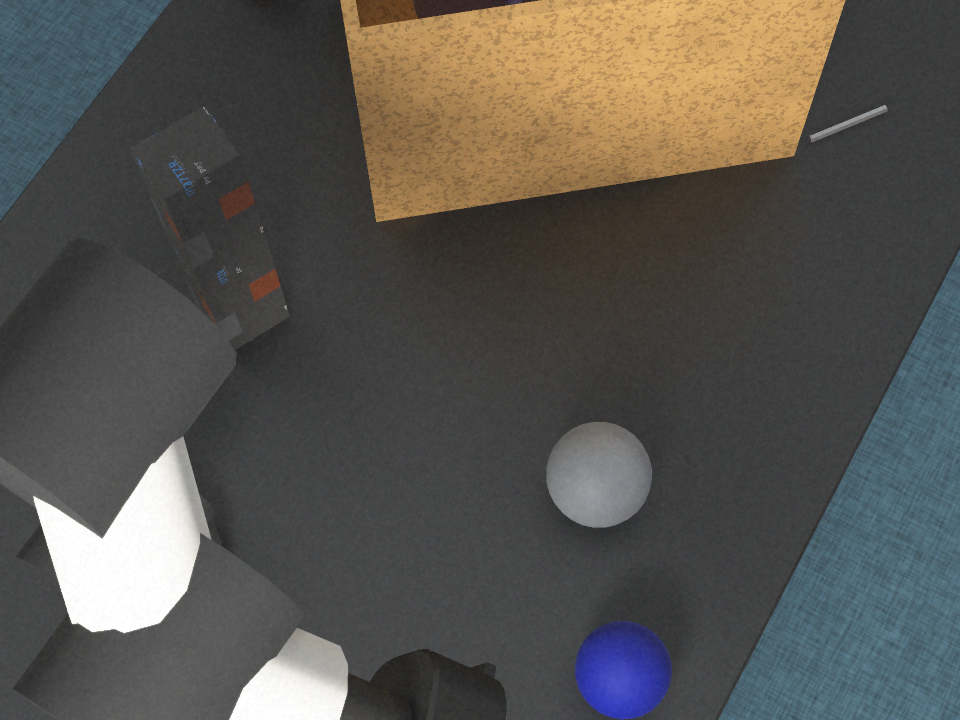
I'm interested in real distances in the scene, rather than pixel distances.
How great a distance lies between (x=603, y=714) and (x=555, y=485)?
0.142 meters

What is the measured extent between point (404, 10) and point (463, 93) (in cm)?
22.4

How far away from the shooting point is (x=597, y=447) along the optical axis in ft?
3.198

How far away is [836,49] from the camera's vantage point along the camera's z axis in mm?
1161

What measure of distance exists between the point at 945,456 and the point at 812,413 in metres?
0.733

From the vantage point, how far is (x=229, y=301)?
1.014 m

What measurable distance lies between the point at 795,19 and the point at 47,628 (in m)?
0.600

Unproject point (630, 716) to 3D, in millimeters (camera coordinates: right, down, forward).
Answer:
(89, 212, 943)

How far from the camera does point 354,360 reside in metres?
1.071

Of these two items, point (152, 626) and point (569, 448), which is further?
point (569, 448)

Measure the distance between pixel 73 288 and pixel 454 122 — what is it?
18.33 inches

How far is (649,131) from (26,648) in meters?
0.524

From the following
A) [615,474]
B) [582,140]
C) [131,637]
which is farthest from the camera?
[582,140]

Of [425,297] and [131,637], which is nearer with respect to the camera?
[131,637]

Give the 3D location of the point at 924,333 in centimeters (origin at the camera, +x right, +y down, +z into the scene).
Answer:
(49.9, -3.0, 178.0)

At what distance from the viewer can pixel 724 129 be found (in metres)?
1.075

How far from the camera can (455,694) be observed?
0.685 metres

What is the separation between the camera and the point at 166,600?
1.970ft

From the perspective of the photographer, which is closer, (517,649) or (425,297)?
(517,649)

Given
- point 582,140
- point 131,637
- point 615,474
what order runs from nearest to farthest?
point 131,637 < point 615,474 < point 582,140

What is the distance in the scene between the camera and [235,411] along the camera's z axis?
3.473 ft

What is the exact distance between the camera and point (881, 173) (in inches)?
44.13

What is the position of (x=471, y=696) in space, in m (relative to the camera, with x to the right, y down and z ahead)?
(-0.004, 0.146, 0.691)
